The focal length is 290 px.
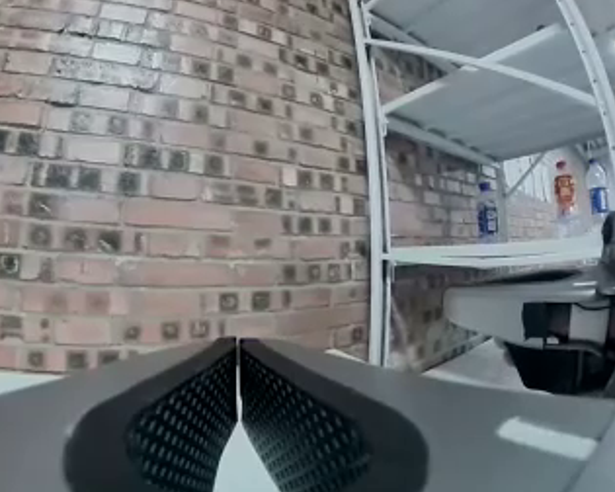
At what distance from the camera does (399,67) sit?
3.509 feet

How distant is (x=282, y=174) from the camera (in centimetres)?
71.3

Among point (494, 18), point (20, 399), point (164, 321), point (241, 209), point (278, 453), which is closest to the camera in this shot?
point (20, 399)

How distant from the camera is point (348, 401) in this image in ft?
0.243

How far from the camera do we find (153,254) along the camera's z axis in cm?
53.2

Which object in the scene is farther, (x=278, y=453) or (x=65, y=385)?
(x=278, y=453)

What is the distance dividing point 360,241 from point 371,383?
794 mm

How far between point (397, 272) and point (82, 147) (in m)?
0.921

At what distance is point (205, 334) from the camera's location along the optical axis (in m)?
0.597

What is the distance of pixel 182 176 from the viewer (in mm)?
566

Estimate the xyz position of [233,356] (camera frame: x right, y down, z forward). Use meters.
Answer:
(-0.026, 0.041, 0.103)

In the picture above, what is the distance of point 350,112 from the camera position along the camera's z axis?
0.868 m

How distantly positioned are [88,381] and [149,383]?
0.018m

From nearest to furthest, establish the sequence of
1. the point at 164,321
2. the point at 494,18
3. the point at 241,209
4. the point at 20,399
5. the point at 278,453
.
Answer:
the point at 20,399
the point at 278,453
the point at 164,321
the point at 241,209
the point at 494,18

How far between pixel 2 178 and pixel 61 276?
0.728 feet

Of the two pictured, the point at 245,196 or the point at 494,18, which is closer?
the point at 245,196

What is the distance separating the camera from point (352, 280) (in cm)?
84.2

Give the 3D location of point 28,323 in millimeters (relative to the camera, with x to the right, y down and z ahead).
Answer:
(-495, 165, 391)

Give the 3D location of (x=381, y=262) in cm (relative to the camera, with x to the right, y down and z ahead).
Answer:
(20.3, 4.7, 82.6)

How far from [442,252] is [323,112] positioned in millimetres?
492

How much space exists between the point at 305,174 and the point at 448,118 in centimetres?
55.8

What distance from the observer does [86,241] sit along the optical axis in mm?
456

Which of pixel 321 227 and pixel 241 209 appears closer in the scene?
pixel 241 209
